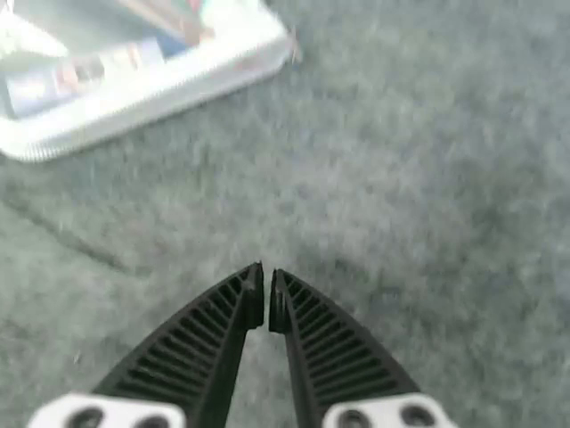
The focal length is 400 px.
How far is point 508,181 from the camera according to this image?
0.165 meters

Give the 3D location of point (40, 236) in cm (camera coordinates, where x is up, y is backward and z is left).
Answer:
(-0.9, -15.7, 9.9)

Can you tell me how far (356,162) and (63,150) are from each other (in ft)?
0.399

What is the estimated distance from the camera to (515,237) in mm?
159

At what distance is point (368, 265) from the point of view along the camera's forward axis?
0.155 meters

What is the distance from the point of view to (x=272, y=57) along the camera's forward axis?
0.181m

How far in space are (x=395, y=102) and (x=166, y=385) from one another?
0.472ft

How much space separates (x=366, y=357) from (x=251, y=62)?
0.138 meters

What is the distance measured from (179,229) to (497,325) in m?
0.126

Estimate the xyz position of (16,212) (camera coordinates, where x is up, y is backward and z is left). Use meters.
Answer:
(0.001, -0.160, 0.110)

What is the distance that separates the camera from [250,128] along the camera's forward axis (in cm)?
17.2

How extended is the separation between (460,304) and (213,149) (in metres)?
0.115

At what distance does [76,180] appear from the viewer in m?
0.164

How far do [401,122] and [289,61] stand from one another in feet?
0.186

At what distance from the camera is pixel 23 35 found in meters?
0.182

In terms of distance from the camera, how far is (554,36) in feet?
0.611

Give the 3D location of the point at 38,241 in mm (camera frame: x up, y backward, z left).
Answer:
(-10, -157, 99)

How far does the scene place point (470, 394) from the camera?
143 millimetres
